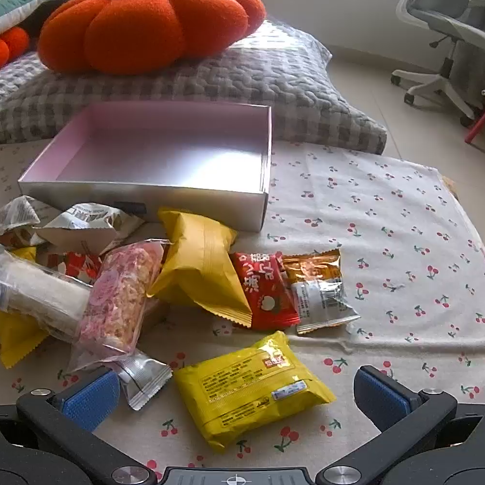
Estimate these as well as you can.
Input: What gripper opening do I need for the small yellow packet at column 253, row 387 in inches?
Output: Maybe 2 inches.
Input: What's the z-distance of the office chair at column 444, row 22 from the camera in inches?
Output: 43 inches or so.
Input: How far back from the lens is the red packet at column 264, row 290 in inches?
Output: Roughly 10 inches from the viewpoint.
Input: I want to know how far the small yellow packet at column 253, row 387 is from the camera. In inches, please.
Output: I'd say 8 inches.
